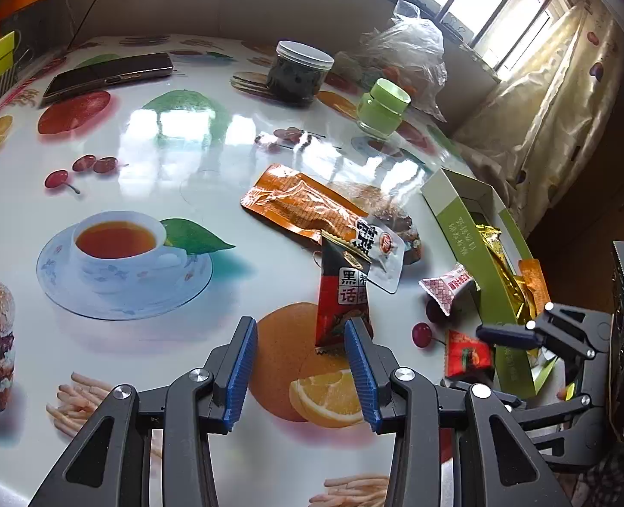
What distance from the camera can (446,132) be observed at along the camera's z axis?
66.4 centimetres

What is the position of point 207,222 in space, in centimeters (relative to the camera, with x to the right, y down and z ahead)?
(-6.2, -1.9, 14.8)

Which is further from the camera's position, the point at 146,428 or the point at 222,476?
the point at 222,476

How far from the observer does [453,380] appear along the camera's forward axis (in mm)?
161

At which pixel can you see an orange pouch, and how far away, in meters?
[301,205], 0.176 meters

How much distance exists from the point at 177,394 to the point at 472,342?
20.2 centimetres

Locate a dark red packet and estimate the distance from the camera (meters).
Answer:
(342, 300), 0.135 meters

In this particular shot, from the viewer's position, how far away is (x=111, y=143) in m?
0.15

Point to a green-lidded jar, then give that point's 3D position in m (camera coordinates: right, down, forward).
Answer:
[382, 106], at (0.085, -0.171, 0.268)

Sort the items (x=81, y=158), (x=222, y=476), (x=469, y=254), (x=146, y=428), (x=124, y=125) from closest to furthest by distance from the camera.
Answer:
(x=146, y=428)
(x=222, y=476)
(x=81, y=158)
(x=124, y=125)
(x=469, y=254)

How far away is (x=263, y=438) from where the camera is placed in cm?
10.1

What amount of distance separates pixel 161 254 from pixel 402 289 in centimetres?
15.8

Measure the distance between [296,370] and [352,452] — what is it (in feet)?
0.19

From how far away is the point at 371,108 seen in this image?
0.27 meters

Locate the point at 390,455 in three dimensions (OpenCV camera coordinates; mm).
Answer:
(48, 117, 116)

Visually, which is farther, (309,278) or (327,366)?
(309,278)

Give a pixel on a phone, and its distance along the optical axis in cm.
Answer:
[107, 74], 17.2 cm

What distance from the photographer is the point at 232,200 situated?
164mm

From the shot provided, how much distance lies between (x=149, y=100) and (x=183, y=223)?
0.516ft

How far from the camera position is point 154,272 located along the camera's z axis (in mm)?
120

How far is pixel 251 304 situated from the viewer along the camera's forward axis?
0.13 m

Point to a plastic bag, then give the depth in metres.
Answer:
[404,50], 0.344 metres

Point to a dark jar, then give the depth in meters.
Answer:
[299, 74], 0.250 meters
